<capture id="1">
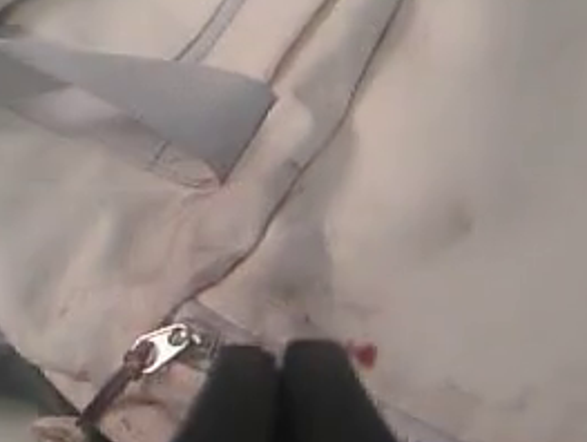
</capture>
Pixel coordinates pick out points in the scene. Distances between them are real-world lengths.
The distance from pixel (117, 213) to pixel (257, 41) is 86 mm.
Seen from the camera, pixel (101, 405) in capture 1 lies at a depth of 312 mm.
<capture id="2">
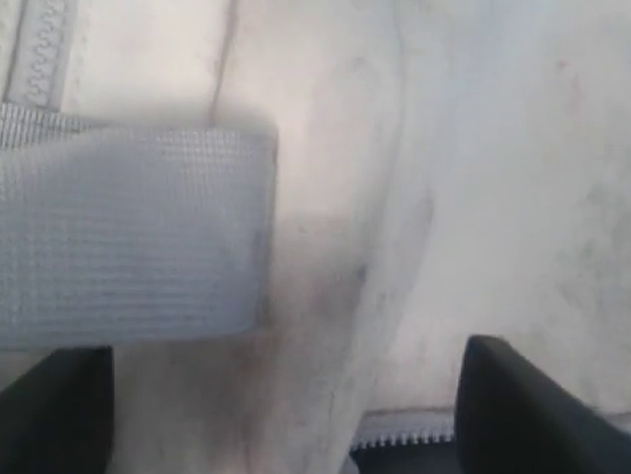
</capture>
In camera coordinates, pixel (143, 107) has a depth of 129 mm.
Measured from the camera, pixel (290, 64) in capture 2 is 140 mm away.
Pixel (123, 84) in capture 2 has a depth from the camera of 128 mm.
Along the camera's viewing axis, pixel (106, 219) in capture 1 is 352 mm out.
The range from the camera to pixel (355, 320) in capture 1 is 328 mm.
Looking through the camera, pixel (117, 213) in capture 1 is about 354 mm away.
